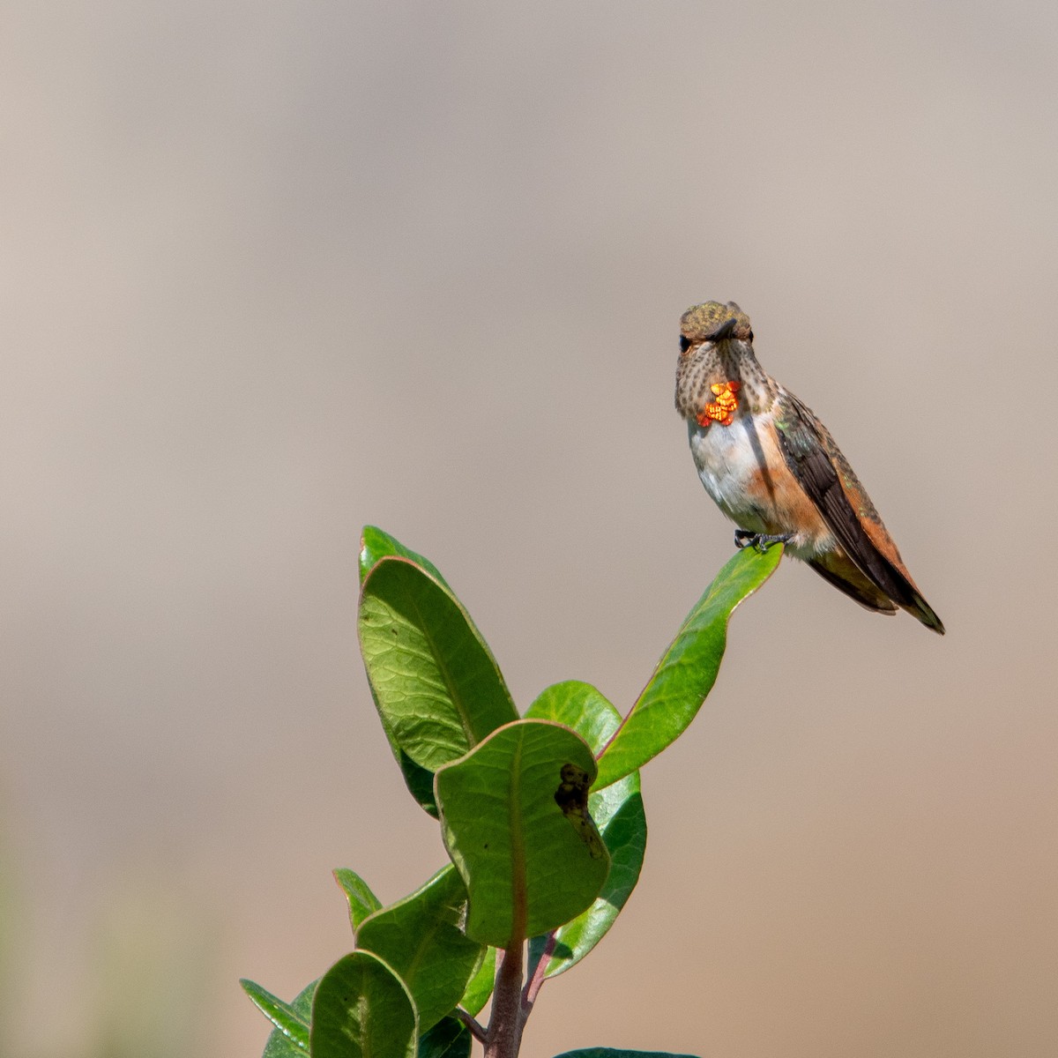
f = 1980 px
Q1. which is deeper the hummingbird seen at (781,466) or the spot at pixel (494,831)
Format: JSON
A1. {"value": "hummingbird seen at (781,466)"}

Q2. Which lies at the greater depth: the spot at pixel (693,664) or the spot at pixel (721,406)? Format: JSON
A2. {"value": "spot at pixel (721,406)"}

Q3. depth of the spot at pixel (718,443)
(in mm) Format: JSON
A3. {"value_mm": 321}

